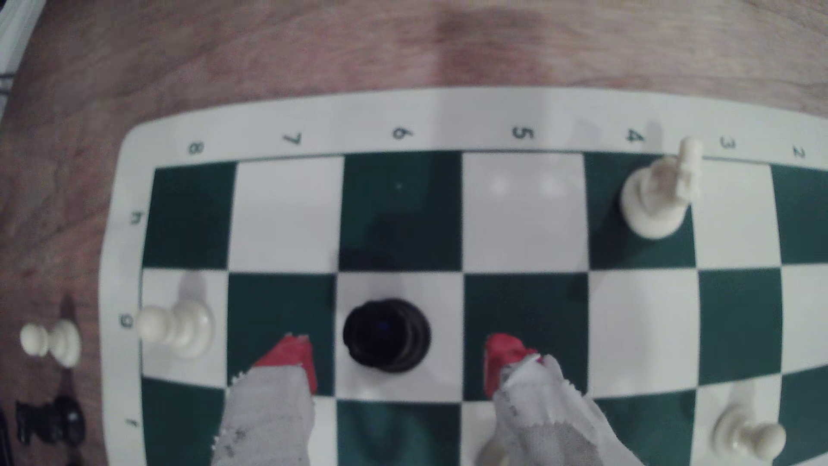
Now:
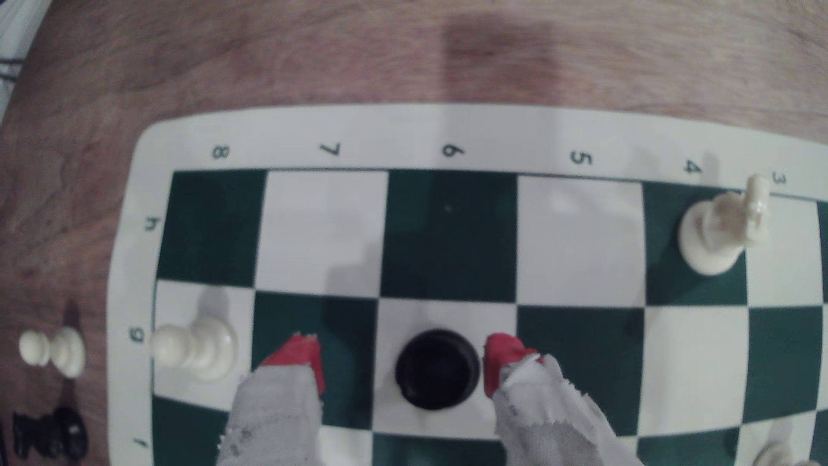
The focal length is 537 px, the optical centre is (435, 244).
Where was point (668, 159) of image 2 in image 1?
[610, 130]
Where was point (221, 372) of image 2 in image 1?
[201, 349]
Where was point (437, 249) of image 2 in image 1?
[389, 225]
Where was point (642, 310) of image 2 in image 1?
[586, 274]
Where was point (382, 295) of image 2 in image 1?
[340, 270]
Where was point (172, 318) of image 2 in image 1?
[155, 301]
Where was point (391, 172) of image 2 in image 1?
[346, 157]
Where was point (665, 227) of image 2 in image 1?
[607, 194]
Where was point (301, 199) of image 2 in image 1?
[267, 186]
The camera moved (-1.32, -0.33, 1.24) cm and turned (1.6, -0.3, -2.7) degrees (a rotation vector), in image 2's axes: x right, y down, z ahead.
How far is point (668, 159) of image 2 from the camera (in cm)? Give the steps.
In image 1: (610, 130)
Lens distortion: too large to triangulate
Depth: about 14.9 cm
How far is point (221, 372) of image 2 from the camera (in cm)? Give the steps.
In image 1: (201, 349)
Lens distortion: too large to triangulate
Depth: about 14.0 cm
